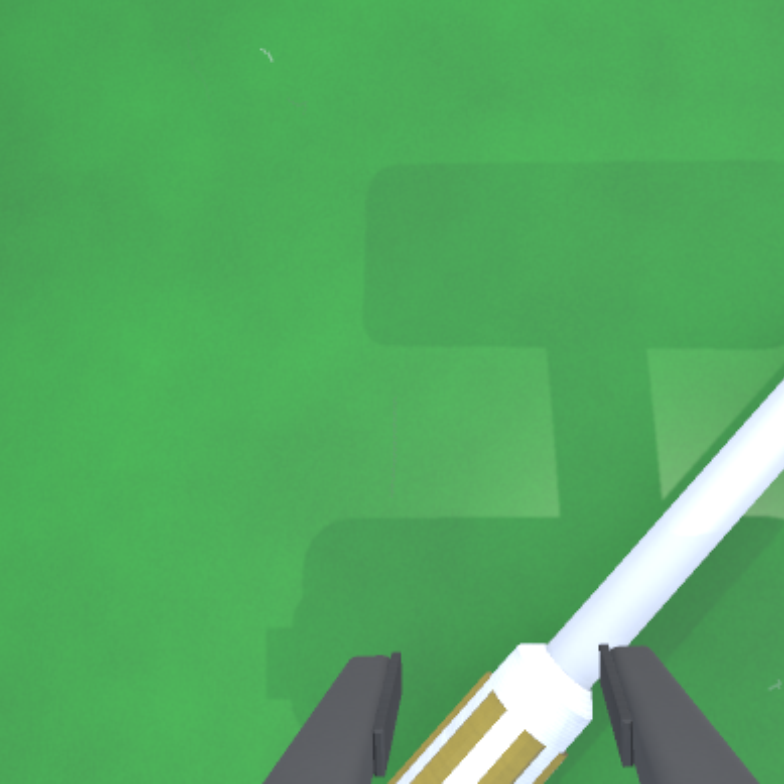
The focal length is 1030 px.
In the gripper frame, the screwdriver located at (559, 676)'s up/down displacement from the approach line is 4 millimetres down.
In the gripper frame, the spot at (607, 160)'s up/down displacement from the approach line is 81 millimetres up.
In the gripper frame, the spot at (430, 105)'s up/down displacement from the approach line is 92 millimetres up.
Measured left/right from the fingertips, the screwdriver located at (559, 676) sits 9 millimetres to the right.
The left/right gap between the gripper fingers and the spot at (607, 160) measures 21 millimetres to the right.
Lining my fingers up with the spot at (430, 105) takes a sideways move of 13 millimetres to the left.
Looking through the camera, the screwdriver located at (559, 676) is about 164 millimetres away.
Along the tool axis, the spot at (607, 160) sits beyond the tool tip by 38 millimetres.
